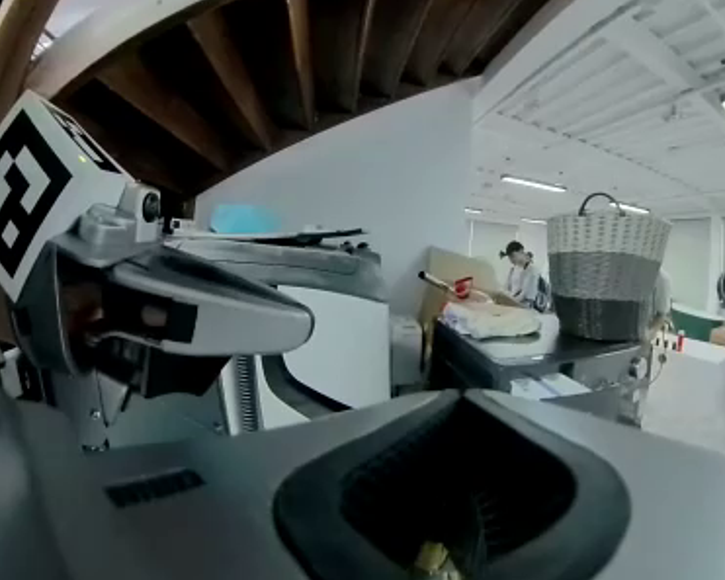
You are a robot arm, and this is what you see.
distance from camera to the spot at pixel <376, 161> in m? 1.84
From where the camera stands, is the spot at pixel <507, 2> or the spot at pixel <712, 366> closer? spot at pixel <507, 2>
How far is the spot at pixel <487, 98> to the spot at pixel <376, 161> in m? 1.07
Depth of the spot at pixel <487, 98> from the viewer in m? 1.84
Give me the range from the camera to the spot at pixel <509, 94>. (in m) 1.71
Depth estimate for the spot at pixel <290, 139>, please. (in m) 1.72
Need depth of the spot at pixel <335, 135> from the camera. (in m) 1.77
Work out how far the spot at pixel <509, 94> is from the spot at pixel <335, 135>. (in m) 1.35
